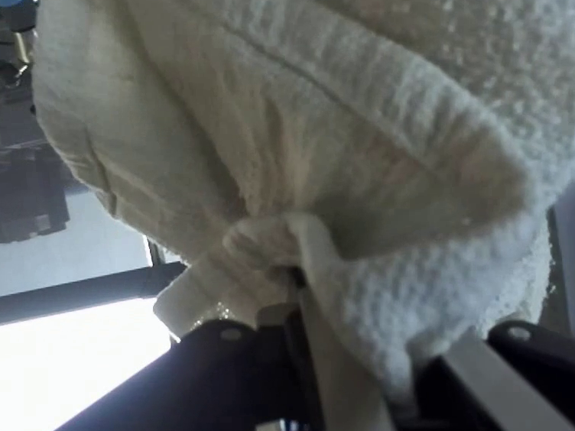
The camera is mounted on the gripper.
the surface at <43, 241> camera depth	3558 millimeters
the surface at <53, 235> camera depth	3561 millimeters
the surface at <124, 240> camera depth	3601 millimeters
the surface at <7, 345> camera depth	2922 millimeters
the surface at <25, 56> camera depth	1504 millimeters
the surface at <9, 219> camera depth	3536 millimeters
